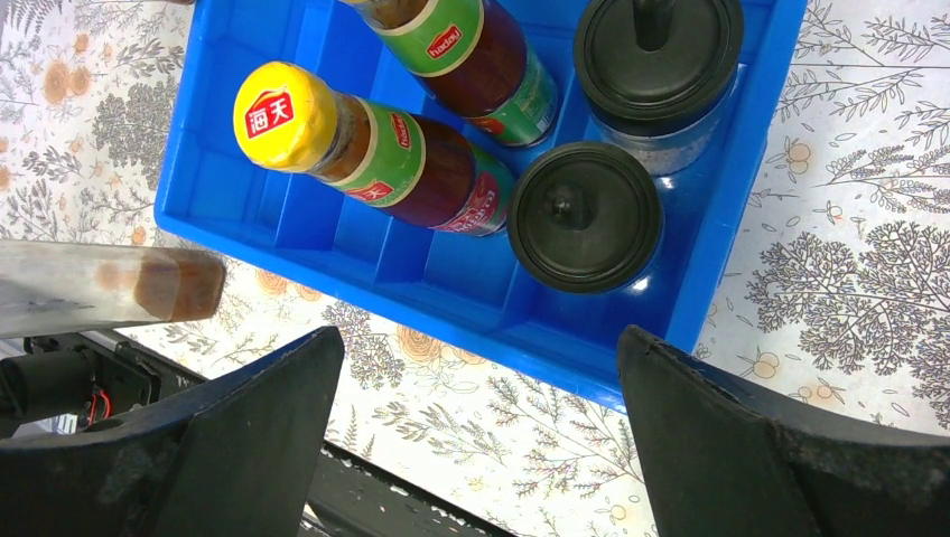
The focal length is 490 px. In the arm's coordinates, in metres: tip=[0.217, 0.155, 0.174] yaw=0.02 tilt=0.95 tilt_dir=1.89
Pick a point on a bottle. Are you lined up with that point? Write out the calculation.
Bottle: pixel (384, 153)
Spot straight below the gripper: (582, 305)
Error right in the picture ≈ -0.041 m
Error up in the picture ≈ 0.063 m
Picture right, in the arm's axes = (cos(yaw), sin(yaw)) = (cos(0.02), sin(0.02)) = (1.000, 0.020)
Picture up, in the arm's axes = (-sin(yaw), cos(yaw)) = (-0.020, 1.000)
Move = error right * picture right + error up * picture up = -0.041 * (1.000, 0.020) + 0.063 * (-0.020, 1.000) = (-0.042, 0.062) m
Target = tip + move = (0.217, 0.155) + (-0.042, 0.062) = (0.175, 0.217) m
Length of the move = sqrt((-0.042)^2 + 0.062^2) = 0.075 m
Lined up (within 0.02 m)? 0.075 >= 0.02, so no
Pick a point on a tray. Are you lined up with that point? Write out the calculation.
Tray: pixel (444, 282)
Spot straight below the gripper: (582, 305)
Error right in the picture ≈ -0.094 m
Error up in the picture ≈ 0.015 m
Picture right, in the arm's axes = (cos(yaw), sin(yaw)) = (cos(0.02), sin(0.02)) = (1.000, 0.020)
Picture up, in the arm's axes = (-sin(yaw), cos(yaw)) = (-0.020, 1.000)
Move = error right * picture right + error up * picture up = -0.094 * (1.000, 0.020) + 0.015 * (-0.020, 1.000) = (-0.094, 0.013) m
Target = tip + move = (0.217, 0.155) + (-0.094, 0.013) = (0.123, 0.168) m
Length of the move = sqrt((-0.094)^2 + 0.013^2) = 0.095 m
Lined up (within 0.02 m)? 0.095 >= 0.02, so no
